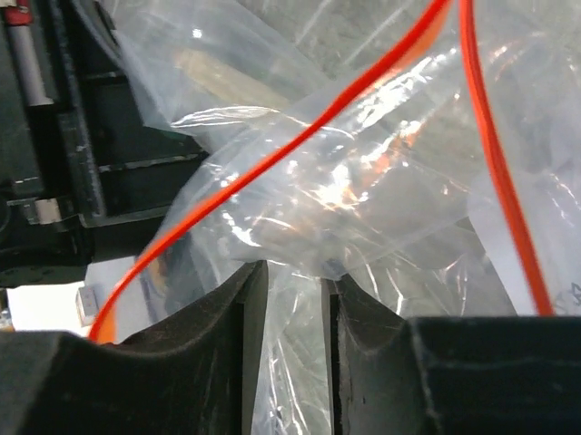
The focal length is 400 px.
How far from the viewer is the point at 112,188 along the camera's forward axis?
0.175 metres

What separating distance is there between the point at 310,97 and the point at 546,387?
16.3 cm

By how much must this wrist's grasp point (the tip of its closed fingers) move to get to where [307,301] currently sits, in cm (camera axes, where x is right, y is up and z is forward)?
(0.8, -2.8, 6.5)

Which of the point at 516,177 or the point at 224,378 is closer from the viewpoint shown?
the point at 224,378

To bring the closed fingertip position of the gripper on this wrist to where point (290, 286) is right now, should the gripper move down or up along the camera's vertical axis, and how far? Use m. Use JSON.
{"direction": "down", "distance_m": 0.021}

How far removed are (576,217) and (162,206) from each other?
15.9 cm

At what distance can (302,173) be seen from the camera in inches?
6.96

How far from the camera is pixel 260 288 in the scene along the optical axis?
0.126 metres

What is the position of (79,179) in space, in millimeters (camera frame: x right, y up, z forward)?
(-87, 16, 167)

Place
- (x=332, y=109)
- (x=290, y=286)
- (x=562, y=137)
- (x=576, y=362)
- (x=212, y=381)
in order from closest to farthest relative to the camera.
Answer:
(x=576, y=362)
(x=212, y=381)
(x=562, y=137)
(x=332, y=109)
(x=290, y=286)

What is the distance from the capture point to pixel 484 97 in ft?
0.393

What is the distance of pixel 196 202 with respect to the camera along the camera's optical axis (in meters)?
0.189

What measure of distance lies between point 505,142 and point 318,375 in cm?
15.5

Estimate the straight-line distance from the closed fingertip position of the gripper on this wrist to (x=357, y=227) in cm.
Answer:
3.4

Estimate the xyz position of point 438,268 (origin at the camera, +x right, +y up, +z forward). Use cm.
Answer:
(5.5, -1.9, 14.4)

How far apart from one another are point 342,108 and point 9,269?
245 millimetres

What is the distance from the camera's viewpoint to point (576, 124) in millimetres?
102

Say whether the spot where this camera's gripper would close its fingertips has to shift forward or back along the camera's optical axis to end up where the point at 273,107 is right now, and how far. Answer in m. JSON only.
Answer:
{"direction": "forward", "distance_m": 0.034}

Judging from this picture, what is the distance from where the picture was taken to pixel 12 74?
0.147m

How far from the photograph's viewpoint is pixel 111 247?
32.3cm

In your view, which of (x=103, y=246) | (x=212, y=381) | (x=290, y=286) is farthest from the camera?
(x=103, y=246)

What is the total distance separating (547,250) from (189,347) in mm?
104

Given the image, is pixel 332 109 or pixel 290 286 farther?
pixel 290 286

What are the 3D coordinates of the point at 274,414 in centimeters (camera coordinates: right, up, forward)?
(-1.0, -12.6, 25.2)

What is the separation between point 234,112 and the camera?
182mm

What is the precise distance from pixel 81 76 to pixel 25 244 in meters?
0.156

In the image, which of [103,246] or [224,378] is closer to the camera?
[224,378]
